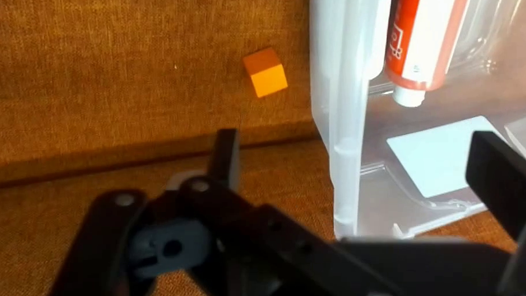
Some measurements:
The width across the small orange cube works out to 2.8 cm.
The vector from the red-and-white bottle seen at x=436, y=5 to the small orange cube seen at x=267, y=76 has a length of 13.8 cm.
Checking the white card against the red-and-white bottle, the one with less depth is the red-and-white bottle.
